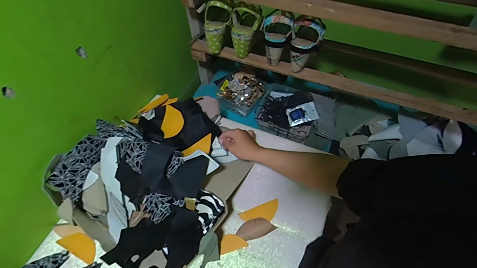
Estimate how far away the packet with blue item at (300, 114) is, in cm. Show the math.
Edge pixels: (287, 118), (316, 110)
Actual size parallel to the image plane ≈ 10.5 cm
Size in the image = √((316 - 287)² + (118 - 110)²) = 30 px
Focal length ≈ 230 px
Distance = focal length · actual size / size in the image = 230 · 10.5 / 30 = 80.5 cm
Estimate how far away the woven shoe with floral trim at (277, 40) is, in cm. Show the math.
Edge pixels: (285, 10), (269, 64)
Actual size parallel to the image plane ≈ 15.5 cm
Size in the image = √((285 - 269)² + (64 - 10)²) = 56 px
Distance = focal length · actual size / size in the image = 230 · 15.5 / 56 = 63.7 cm
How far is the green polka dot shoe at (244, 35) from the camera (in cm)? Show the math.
Edge pixels: (255, 11), (237, 57)
Actual size parallel to the image plane ≈ 14.0 cm
Size in the image = √((255 - 237)² + (57 - 11)²) = 49 px
Distance = focal length · actual size / size in the image = 230 · 14.0 / 49 = 65.7 cm
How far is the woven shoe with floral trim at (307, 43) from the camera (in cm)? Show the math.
Edge pixels: (312, 16), (298, 73)
Actual size parallel to the image plane ≈ 15.6 cm
Size in the image = √((312 - 298)² + (73 - 16)²) = 59 px
Distance = focal length · actual size / size in the image = 230 · 15.6 / 59 = 60.8 cm
